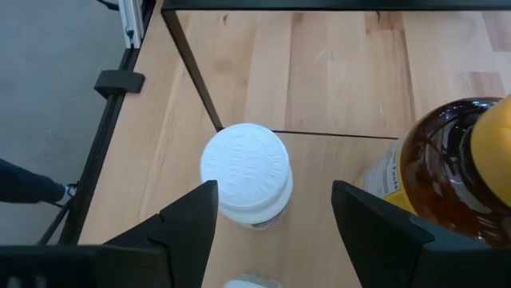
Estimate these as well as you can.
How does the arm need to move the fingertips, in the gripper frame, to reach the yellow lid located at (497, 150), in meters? 0.066 m to the right, 0.026 m up, 0.020 m back
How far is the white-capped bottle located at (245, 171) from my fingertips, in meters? approximately 0.024 m
